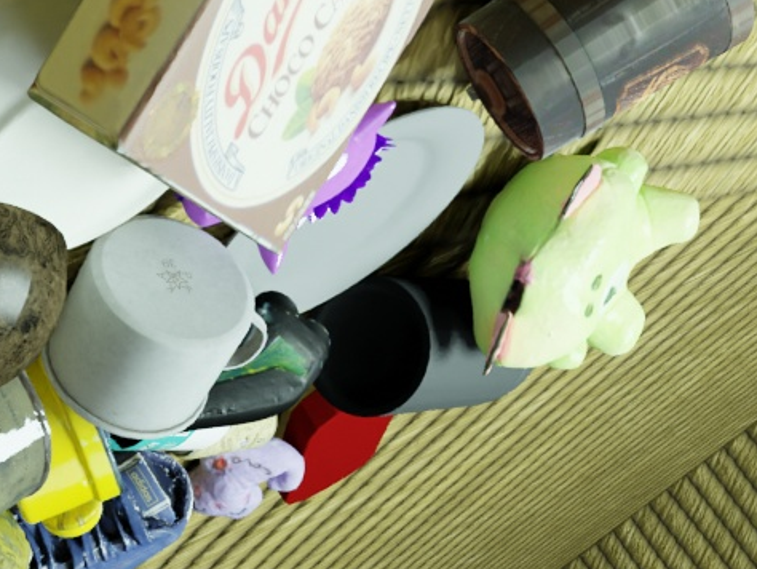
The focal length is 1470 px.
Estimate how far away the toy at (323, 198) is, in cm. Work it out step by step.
Opposite edges: (183, 209), (395, 109)
True size parallel to the image plane ~ 10.5 cm
Size in the image = sqrt((395 - 183)**2 + (209 - 109)**2) = 234 px
Depth = focal length * true size / size in the image = 1470 * 10.5 / 234 = 66.0 cm
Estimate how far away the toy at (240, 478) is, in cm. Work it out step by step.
Opposite edges: (194, 497), (304, 464)
True size parallel to the image plane ~ 8.2 cm
Size in the image = sqrt((304 - 194)**2 + (497 - 464)**2) = 115 px
Depth = focal length * true size / size in the image = 1470 * 8.2 / 115 = 104.8 cm
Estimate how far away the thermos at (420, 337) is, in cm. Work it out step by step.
Opposite edges: (317, 392), (531, 370)
True size parallel to the image plane ~ 14.0 cm
Size in the image = sqrt((531 - 317)**2 + (392 - 370)**2) = 215 px
Depth = focal length * true size / size in the image = 1470 * 14.0 / 215 = 95.7 cm
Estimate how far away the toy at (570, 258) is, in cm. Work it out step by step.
Opposite edges: (477, 233), (697, 232)
True size parallel to the image plane ~ 13.7 cm
Size in the image = sqrt((697 - 477)**2 + (233 - 232)**2) = 220 px
Depth = focal length * true size / size in the image = 1470 * 13.7 / 220 = 91.5 cm
